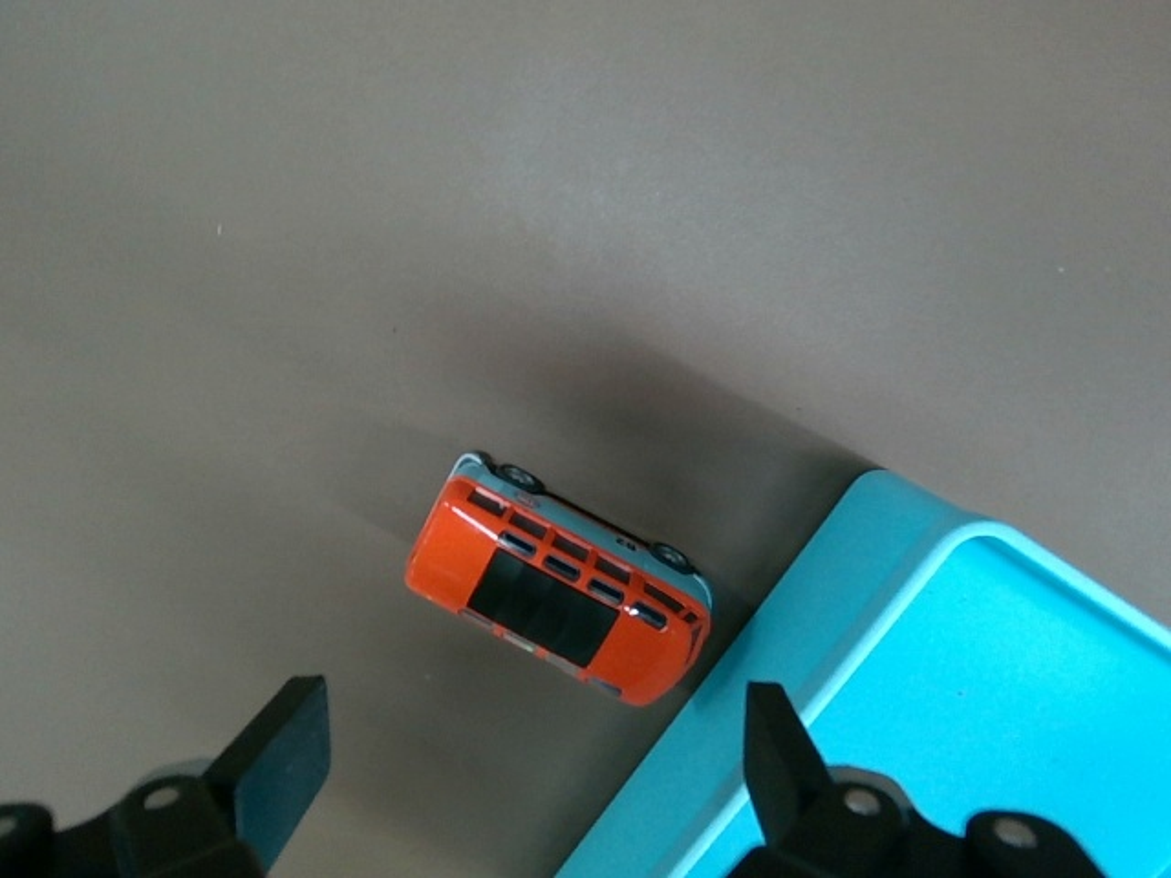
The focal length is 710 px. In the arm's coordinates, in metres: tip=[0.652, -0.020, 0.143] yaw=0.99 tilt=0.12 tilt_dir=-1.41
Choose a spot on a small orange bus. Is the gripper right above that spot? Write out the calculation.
Small orange bus: at (558, 604)
Going straight down, the gripper lands at: (581, 551)
Offset right in the picture ≈ -0.008 m
Offset up in the picture ≈ -0.016 m
Picture right, in the arm's axes = (cos(yaw), sin(yaw)) = (cos(0.99), sin(0.99)) = (0.549, 0.836)
Picture up, in the arm's axes = (-sin(yaw), cos(yaw)) = (-0.836, 0.549)
Move = offset right × picture right + offset up × picture up = -0.008 × (0.549, 0.836) + (-0.016) × (-0.836, 0.549) = (0.009, -0.015) m
Target = tip + move = (0.652, -0.020) + (0.009, -0.015) = (0.661, -0.035) m
Length of the move = √(0.009² + (-0.015)²) = 0.017 m
Lined up (within 0.02 m)? 0.017 < 0.02, so yes
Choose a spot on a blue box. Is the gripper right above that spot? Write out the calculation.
Blue box: at (954, 730)
Going straight down, the gripper lands at: (581, 551)
Offset right in the picture ≈ 0.158 m
Offset up in the picture ≈ -0.094 m
Picture right, in the arm's axes = (cos(yaw), sin(yaw)) = (cos(0.99), sin(0.99)) = (0.549, 0.836)
Picture up, in the arm's axes = (-sin(yaw), cos(yaw)) = (-0.836, 0.549)
Move = offset right × picture right + offset up × picture up = 0.158 × (0.549, 0.836) + (-0.094) × (-0.836, 0.549) = (0.165, 0.080) m
Target = tip + move = (0.652, -0.020) + (0.165, 0.080) = (0.817, 0.060) m
Length of the move = √(0.165² + 0.080²) = 0.183 m
Lined up (within 0.02 m)? 0.183 ≥ 0.02, so no
